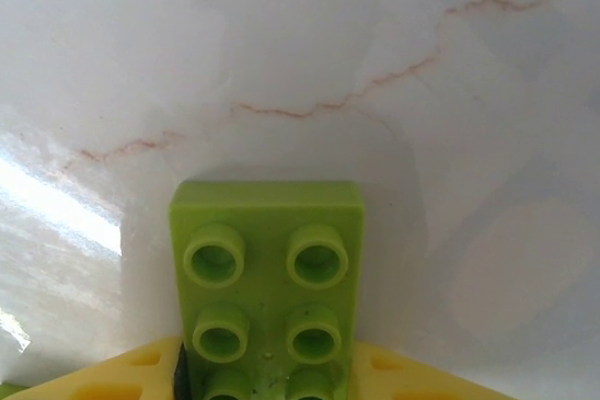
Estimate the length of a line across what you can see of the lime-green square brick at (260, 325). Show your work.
True size ≈ 3.0 cm
Edge pixels: (183, 325), (354, 325)
Size in the image = 354 − 183 = 171 px
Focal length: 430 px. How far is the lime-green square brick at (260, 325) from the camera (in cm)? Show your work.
Depth = focal length × true size / size in the image = 430 × 3.0 / 171 = 7.5 cm
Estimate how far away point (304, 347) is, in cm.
7.6
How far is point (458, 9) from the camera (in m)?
0.062
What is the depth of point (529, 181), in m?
0.074
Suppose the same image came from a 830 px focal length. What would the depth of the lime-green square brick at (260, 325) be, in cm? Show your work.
Depth = focal length × true size / size in the image = 830 × 3.0 / 171 = 14.6 cm
